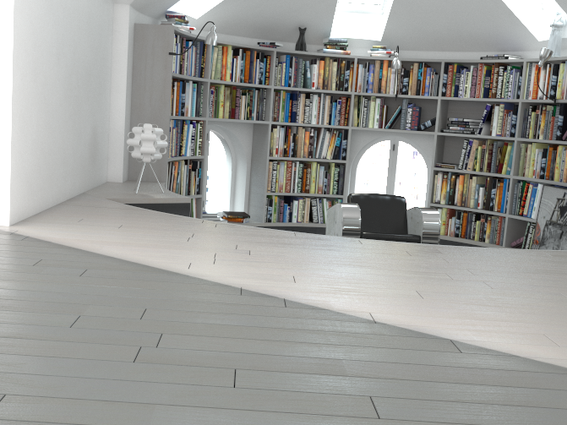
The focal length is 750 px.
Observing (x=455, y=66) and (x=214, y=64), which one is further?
(x=455, y=66)

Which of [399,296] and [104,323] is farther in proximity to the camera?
[399,296]

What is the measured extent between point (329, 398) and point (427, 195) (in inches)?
285

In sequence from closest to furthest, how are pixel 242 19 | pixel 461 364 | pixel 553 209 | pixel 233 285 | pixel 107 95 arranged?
pixel 461 364 < pixel 233 285 < pixel 107 95 < pixel 553 209 < pixel 242 19

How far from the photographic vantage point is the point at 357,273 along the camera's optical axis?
3203 millimetres

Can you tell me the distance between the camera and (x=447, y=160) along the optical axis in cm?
847

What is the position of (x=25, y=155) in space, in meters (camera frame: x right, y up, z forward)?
(-1.38, 0.31, 3.95)

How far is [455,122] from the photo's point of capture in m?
8.18

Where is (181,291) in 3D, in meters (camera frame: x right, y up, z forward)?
(-0.36, -0.28, 2.64)

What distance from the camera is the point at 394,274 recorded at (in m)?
3.24

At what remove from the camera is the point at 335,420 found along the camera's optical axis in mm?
1604

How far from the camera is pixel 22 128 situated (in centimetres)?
387

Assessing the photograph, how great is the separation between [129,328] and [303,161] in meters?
6.62

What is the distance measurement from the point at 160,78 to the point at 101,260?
3.71m

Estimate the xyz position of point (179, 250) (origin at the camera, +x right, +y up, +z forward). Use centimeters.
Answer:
(-48, -17, 342)

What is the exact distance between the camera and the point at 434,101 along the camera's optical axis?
849 cm

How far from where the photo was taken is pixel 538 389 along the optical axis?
1.91 m

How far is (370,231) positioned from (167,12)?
9.16 feet

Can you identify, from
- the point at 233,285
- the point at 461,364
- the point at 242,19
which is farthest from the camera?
the point at 242,19

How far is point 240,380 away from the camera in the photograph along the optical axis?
180 centimetres

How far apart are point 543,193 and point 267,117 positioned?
115 inches

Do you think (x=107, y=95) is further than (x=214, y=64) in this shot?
No

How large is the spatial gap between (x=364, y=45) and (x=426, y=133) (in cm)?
125
